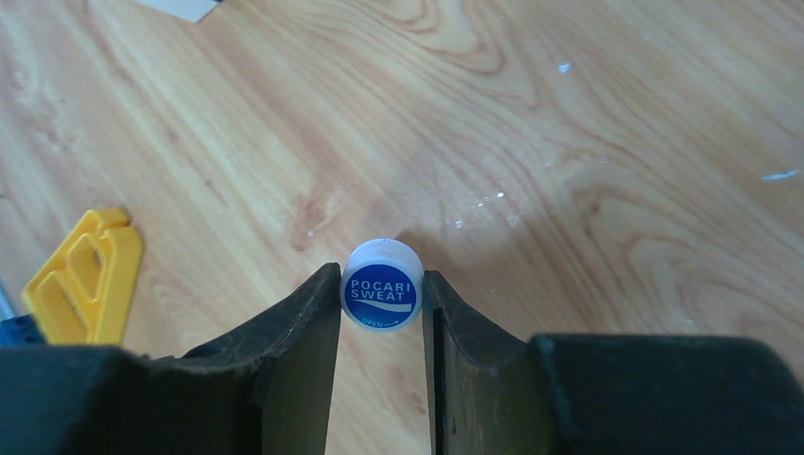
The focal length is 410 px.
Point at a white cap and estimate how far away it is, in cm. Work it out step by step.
Position in the image: (383, 270)
Endpoints: (378, 331), (384, 239)
Size in pixels = √((384 - 378)² + (331 - 239)²) = 92 px
Actual size ≈ 3.2 cm
Distance = focal length × actual size / size in pixels = 410 × 3.2 / 92 = 14.3 cm
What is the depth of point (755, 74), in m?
0.107
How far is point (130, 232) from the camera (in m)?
0.240
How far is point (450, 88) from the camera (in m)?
0.145
